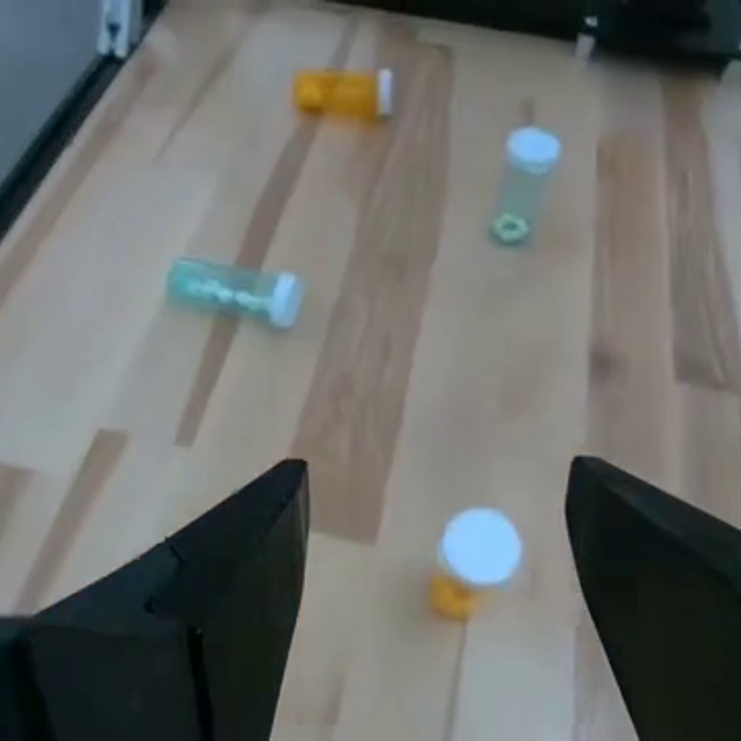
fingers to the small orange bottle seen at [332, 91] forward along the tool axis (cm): 36.2
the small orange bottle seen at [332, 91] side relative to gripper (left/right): left
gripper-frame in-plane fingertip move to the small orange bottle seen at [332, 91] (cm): left: 4.1 and up: 7.5
